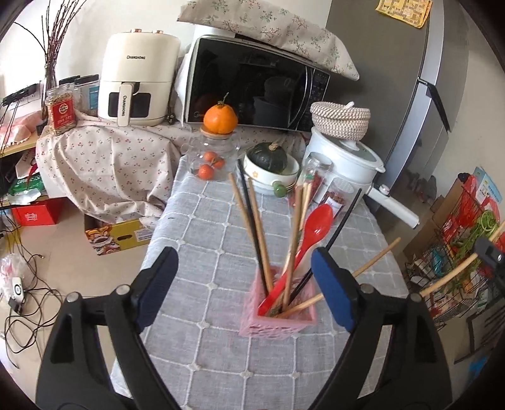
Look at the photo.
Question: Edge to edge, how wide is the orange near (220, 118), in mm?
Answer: The orange near (220, 118): about 74 mm.

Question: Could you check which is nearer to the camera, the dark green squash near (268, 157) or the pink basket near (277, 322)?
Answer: the pink basket

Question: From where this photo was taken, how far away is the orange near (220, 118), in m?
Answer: About 0.410 m.

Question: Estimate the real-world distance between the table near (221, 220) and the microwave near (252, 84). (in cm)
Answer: ~38.3 cm

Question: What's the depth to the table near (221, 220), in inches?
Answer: About 16.0 in from the camera.

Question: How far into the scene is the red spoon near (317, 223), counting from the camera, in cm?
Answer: That's 18.8 cm.

